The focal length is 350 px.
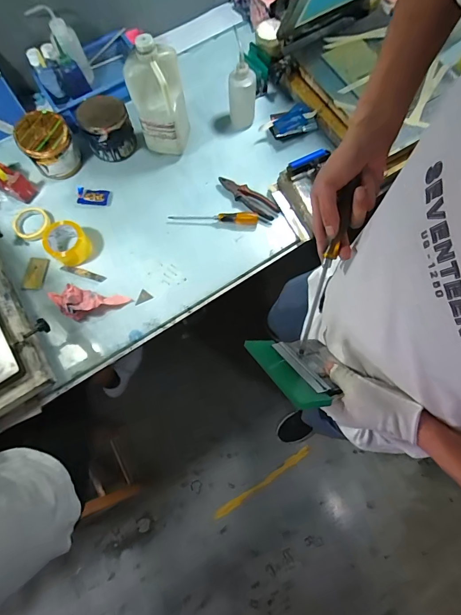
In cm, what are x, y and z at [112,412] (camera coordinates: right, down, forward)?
(-51.1, 45.7, 150.4)

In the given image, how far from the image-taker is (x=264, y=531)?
4.610 feet

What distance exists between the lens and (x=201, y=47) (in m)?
1.170

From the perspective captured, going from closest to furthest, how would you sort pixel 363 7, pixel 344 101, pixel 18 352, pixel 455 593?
pixel 18 352
pixel 344 101
pixel 363 7
pixel 455 593

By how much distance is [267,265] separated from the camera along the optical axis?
941 mm

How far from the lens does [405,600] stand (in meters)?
1.309

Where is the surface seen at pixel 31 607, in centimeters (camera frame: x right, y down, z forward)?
(-72.6, 109.3, 126.4)

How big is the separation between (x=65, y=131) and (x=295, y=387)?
948 mm

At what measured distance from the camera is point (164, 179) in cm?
101.5

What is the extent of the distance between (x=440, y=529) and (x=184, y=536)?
1.005 meters

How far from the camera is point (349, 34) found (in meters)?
1.037

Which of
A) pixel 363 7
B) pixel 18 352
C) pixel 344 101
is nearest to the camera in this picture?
pixel 18 352

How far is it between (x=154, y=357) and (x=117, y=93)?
1.038 m

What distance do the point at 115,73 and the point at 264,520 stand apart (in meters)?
1.739

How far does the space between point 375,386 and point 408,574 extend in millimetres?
1402

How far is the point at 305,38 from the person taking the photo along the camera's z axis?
1.123m

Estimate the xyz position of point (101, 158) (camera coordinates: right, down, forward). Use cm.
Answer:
(-37.8, -43.9, 102.0)

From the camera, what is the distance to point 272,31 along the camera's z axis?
102.0 cm

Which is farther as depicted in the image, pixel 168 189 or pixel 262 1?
pixel 262 1

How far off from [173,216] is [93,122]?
1.095ft

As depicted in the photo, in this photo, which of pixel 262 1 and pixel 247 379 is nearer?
pixel 262 1

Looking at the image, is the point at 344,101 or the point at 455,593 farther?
the point at 455,593

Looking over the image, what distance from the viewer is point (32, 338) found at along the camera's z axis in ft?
2.709
